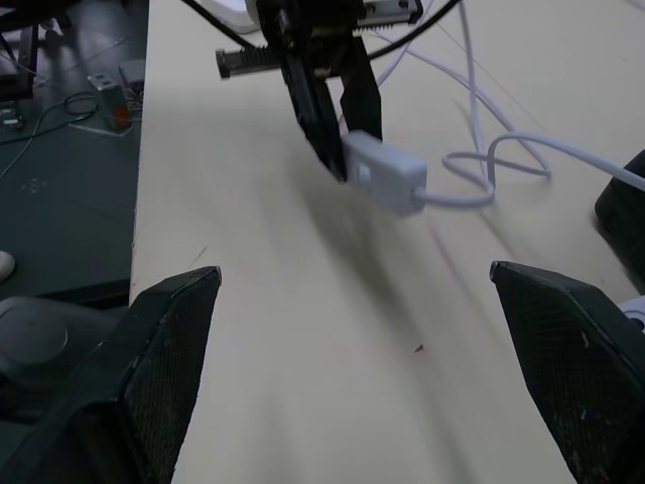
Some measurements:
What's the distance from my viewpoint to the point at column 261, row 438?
198 mm
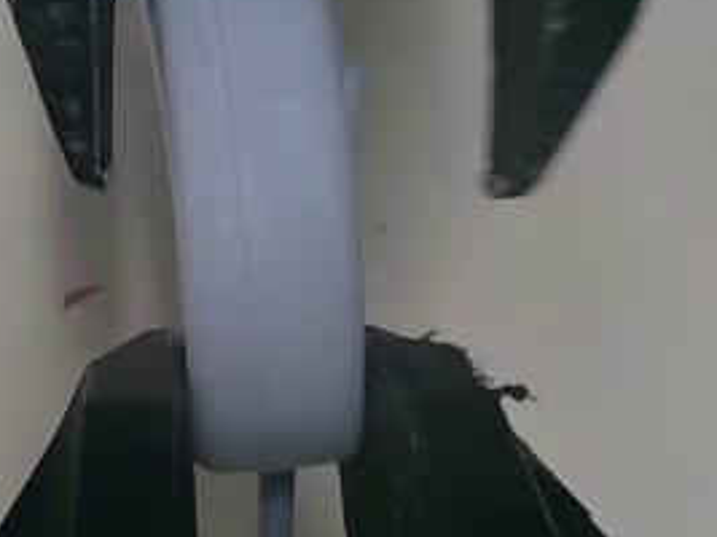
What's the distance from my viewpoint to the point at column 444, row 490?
70 mm
